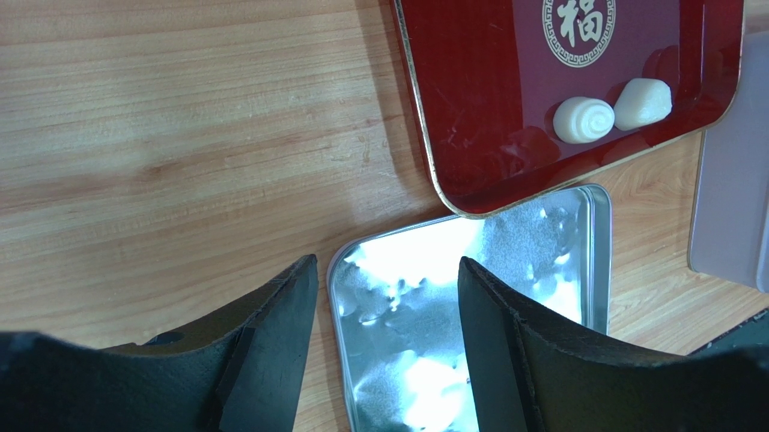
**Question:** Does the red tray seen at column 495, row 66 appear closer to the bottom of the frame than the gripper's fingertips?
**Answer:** No.

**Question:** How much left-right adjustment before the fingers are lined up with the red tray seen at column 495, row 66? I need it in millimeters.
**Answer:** Right: 54 mm.

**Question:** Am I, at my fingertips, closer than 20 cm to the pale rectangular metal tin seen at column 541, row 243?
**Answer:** Yes.

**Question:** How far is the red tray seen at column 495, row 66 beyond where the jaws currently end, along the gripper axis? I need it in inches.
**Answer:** 4.3 in.

